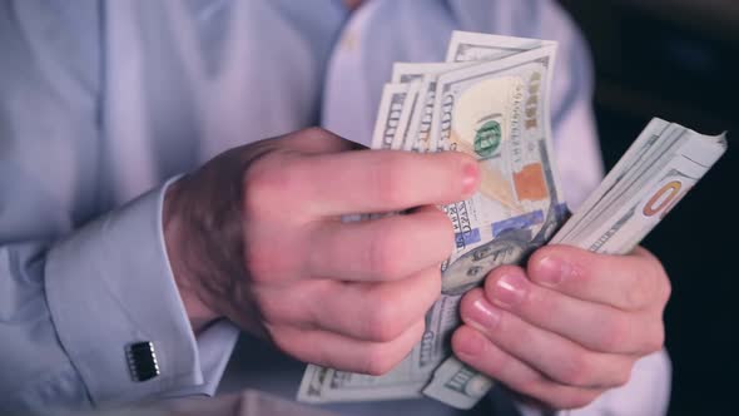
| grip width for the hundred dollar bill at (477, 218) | 75 mm |
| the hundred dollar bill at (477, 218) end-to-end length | 145 mm |
